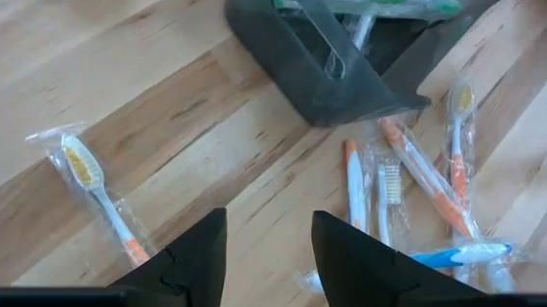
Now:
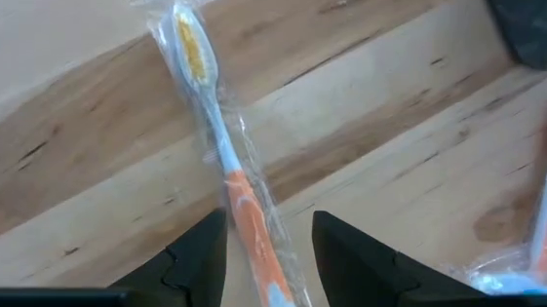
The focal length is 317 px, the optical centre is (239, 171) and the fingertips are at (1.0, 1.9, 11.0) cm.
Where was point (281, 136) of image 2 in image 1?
[161, 208]
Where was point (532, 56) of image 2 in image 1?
[319, 120]
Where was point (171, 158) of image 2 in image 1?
[79, 241]
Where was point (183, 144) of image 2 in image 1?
[87, 230]
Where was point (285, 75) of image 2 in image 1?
[155, 165]
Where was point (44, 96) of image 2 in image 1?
out of view
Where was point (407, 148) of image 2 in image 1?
[252, 196]
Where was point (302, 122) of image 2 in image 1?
[175, 194]
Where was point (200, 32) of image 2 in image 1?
[85, 152]
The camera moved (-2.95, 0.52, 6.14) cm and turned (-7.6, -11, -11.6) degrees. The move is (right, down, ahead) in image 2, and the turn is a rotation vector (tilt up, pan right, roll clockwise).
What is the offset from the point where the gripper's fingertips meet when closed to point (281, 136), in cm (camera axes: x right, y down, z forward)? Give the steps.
In image 1: (161, 208)
Lens distortion: small
With the camera's turn undone = (161, 208) rotated by (7.6, 11, 11.6) degrees = (222, 156)
Parallax in x = 222 - 281 = -59 px
Pixels from centre = 222 - 239 = -17 px
Depth = (focal length * move right - pixels from centre * move ahead) / parallax = (317 * (-2.95) - (-17) * 6.14) / (-59) = (-935.15 - (-104.38)) / (-59) = -830.77 / (-59) = 14.1 cm
Right of the camera = (x - centre x) * depth / focal length = (281 - 239) * 14.1 / 317 = 1.9 cm
Down from the camera = (y - centre y) * depth / focal length = (136 - 171) * 14.1 / 317 = -1.6 cm
From the fingertips = (right, down, depth) - fingertips = (1.9, -1.6, 14.1) - (1.0, 1.9, 11.0) = (0.9, -3.5, 3.1) cm
Is that point where the fingertips would close? no
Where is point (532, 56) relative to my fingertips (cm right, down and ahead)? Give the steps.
In image 1: (319, 120)
Lens distortion: small
With the camera's turn undone = (319, 120) rotated by (7.6, 11, 11.6) degrees = (405, 96)
Parallax in x = 405 - 532 = -127 px
Pixels from centre = 405 - 239 = 166 px
Depth = (focal length * move right - pixels from centre * move ahead) / parallax = (317 * (-2.95) - 166 * 6.14) / (-127) = (-935.15 - 1019.24) / (-127) = -1954.39 / (-127) = 15.4 cm
Right of the camera: about 14.5 cm
Down from the camera: about -5.7 cm
From the fingertips = (right, down, depth) - fingertips = (14.5, -5.7, 15.4) - (1.0, 1.9, 11.0) = (13.5, -7.6, 4.4) cm
Is that point where the fingertips would close? no
